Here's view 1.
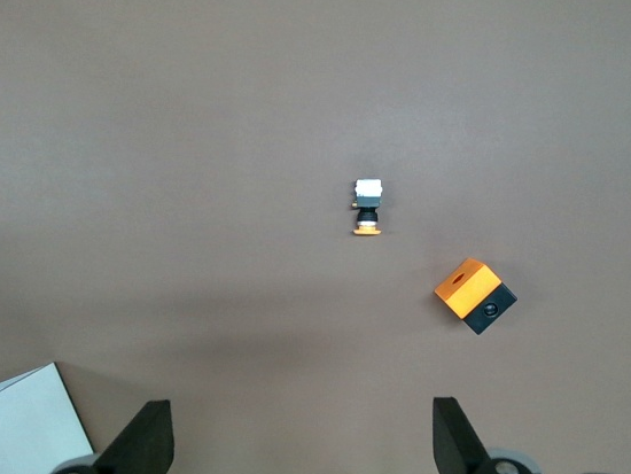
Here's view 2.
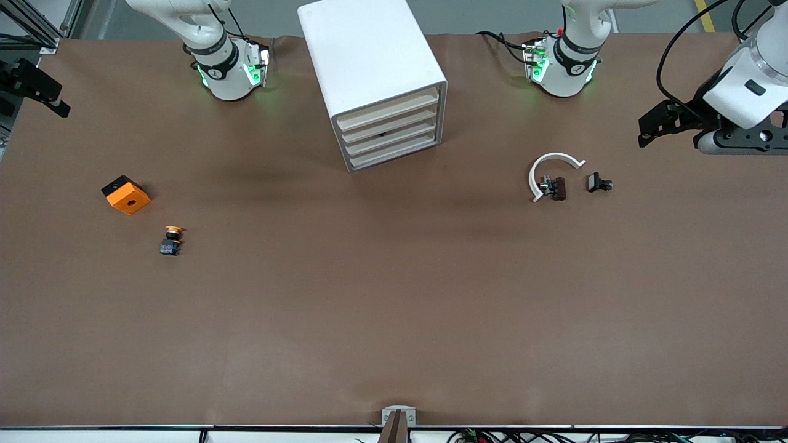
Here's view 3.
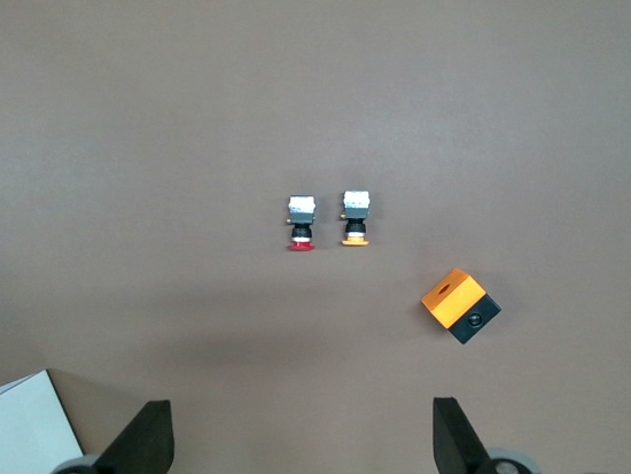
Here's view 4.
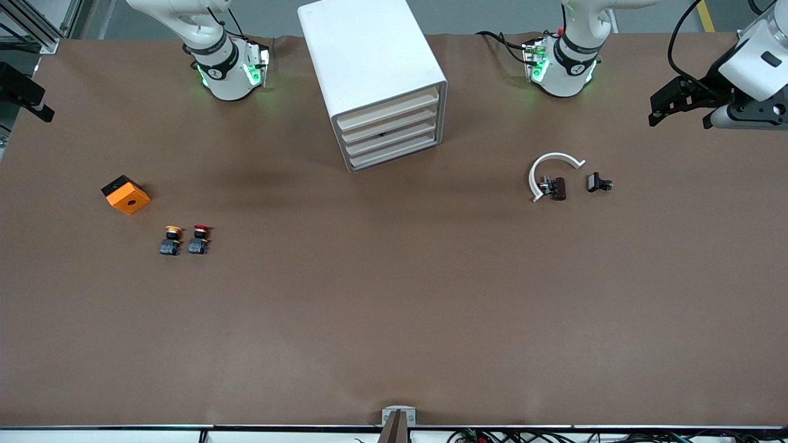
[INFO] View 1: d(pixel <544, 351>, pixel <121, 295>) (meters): 0.641
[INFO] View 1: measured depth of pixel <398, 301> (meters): 0.652
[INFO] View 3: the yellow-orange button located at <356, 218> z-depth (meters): 0.629
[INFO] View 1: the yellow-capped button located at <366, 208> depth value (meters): 0.621
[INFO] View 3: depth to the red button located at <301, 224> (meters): 0.642
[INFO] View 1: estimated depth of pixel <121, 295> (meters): 0.677
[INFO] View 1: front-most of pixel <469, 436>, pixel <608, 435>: pixel <469, 436>
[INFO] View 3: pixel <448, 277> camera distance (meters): 0.645
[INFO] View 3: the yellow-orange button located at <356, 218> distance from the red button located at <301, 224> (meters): 0.080
